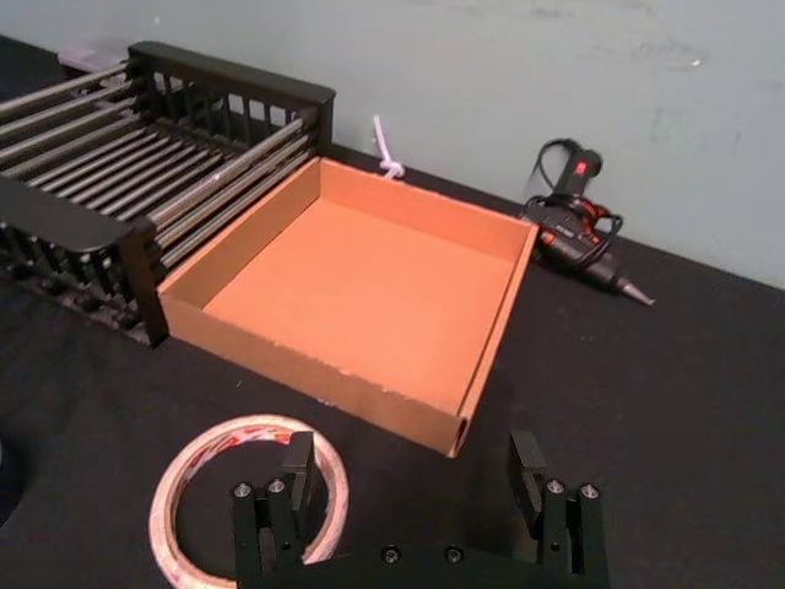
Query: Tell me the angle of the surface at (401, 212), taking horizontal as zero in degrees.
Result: 88°
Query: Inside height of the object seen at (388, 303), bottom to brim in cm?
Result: 4 cm
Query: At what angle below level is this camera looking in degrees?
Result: 42°
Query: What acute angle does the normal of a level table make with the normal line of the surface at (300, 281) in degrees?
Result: 0°
